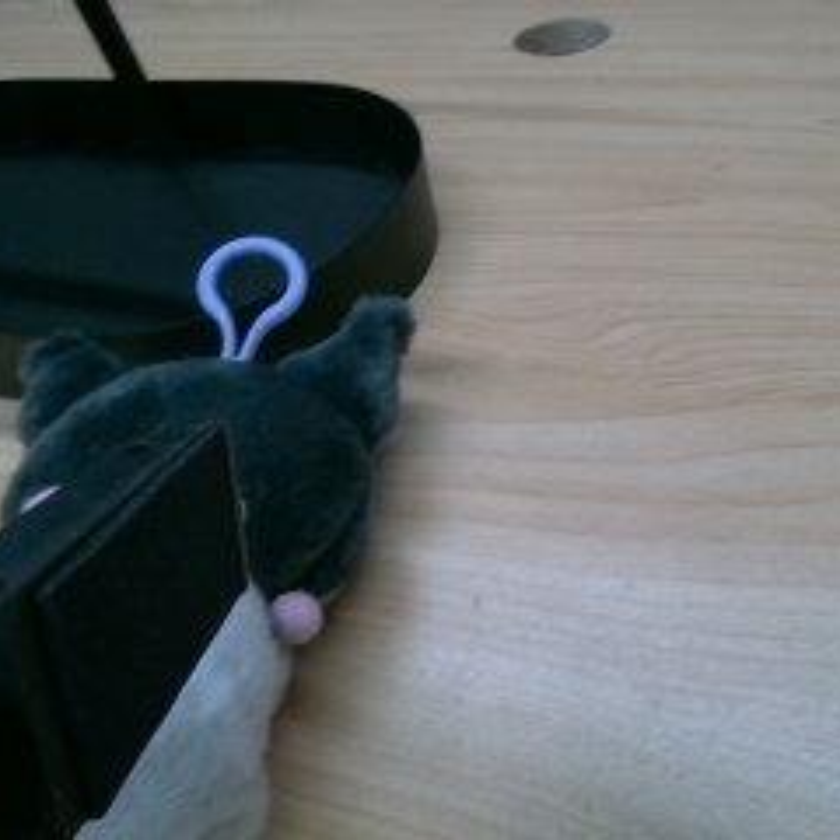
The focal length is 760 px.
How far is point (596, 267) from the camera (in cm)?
24.6
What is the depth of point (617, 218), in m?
0.265
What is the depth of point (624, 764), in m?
0.138
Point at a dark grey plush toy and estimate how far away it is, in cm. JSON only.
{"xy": [309, 407], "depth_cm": 15.9}
